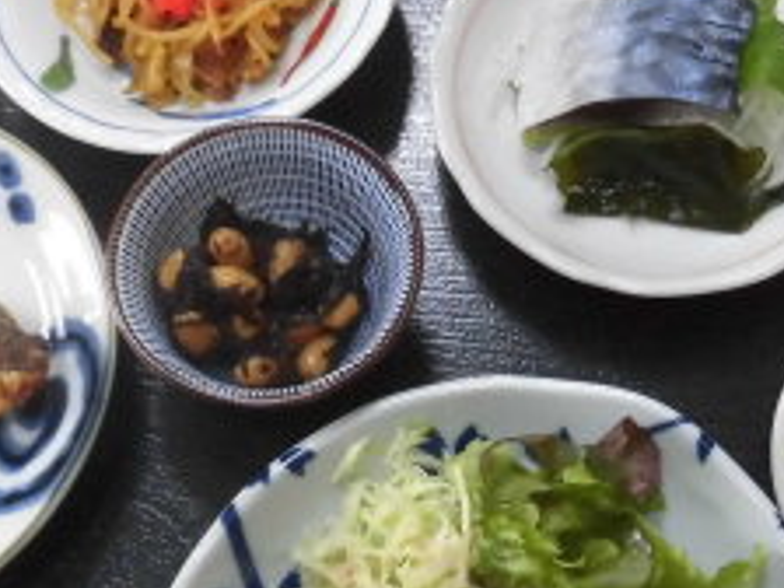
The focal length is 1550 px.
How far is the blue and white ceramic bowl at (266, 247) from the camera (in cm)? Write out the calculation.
Edge pixels: (108, 258), (425, 258)
Physical size ~ 6.9 cm
Size in the image = 425 - 108 = 317 px
Depth = focal length * physical size / size in the image = 1550 * 6.9 / 317 = 33.7 cm
